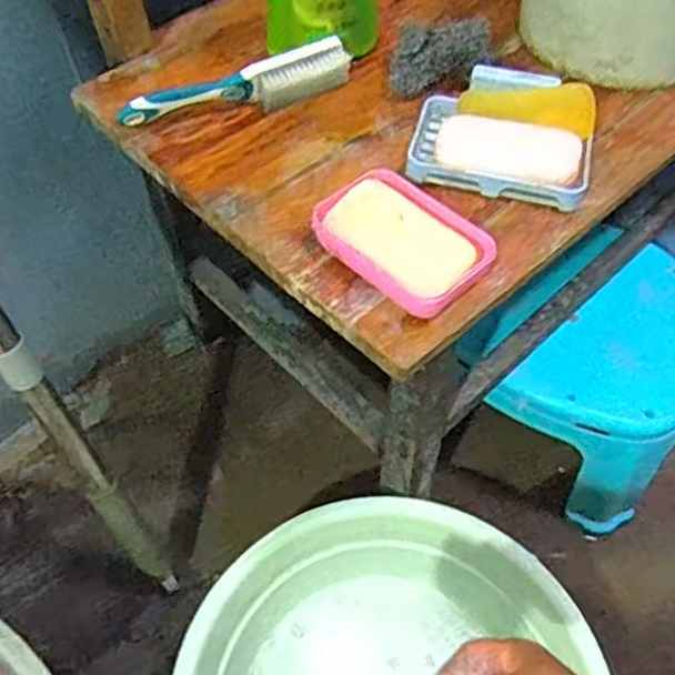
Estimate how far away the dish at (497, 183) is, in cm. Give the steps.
Edges: (418, 116), (592, 148)
True size across the view ~ 12.9 cm
Size in pixels = sqrt((592 - 418)**2 + (148 - 116)**2) = 177 px
Focal length ~ 700 px
Distance from the camera = focal length * true size / size in pixels = 700 * 12.9 / 177 = 51.0 cm
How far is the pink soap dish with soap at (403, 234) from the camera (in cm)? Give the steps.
Edges: (337, 192), (467, 289)
True size across the view ~ 10.5 cm
Size in pixels = sqrt((467 - 337)**2 + (289 - 192)**2) = 162 px
Distance from the camera = focal length * true size / size in pixels = 700 * 10.5 / 162 = 45.4 cm
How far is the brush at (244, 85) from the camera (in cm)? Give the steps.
Edges: (125, 127), (351, 55)
True size across the view ~ 18.4 cm
Size in pixels = sqrt((351 - 125)**2 + (127 - 55)**2) = 237 px
Distance from the camera = focal length * true size / size in pixels = 700 * 18.4 / 237 = 54.3 cm
